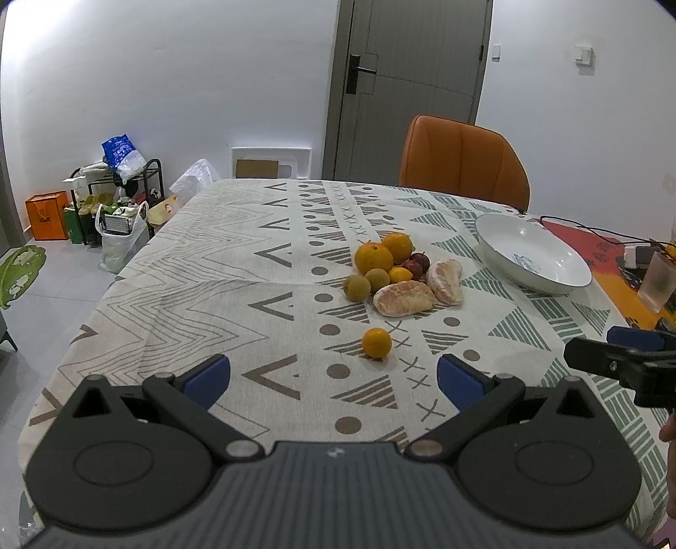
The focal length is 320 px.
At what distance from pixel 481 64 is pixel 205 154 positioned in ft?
5.693

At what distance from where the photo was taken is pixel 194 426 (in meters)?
0.064

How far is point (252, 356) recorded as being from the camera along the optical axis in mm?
243

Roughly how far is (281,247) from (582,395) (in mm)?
344

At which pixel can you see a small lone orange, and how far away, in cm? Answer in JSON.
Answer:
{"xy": [376, 343], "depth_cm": 25.0}

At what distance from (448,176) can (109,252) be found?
5.608 feet

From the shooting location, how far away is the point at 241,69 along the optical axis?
1.373 m

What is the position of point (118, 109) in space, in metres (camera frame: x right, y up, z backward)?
(-1.324, 1.059, -1.360)

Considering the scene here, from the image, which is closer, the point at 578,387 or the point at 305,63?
the point at 578,387

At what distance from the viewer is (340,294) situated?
0.324m

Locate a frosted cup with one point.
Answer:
[657,283]

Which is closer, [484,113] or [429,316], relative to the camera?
[429,316]

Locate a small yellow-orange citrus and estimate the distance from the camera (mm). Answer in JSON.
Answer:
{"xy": [400, 275], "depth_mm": 334}

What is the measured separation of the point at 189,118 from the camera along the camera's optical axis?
4.887ft

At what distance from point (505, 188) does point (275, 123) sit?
4.168ft

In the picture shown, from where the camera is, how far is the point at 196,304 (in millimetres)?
284

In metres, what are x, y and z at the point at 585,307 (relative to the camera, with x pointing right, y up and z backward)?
(0.366, -0.037, -0.353)

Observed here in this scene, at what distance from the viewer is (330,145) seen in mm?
1674

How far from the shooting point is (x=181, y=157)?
1613mm

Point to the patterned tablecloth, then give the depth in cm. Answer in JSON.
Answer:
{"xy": [203, 270], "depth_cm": 32.8}

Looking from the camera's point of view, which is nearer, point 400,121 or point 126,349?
point 126,349
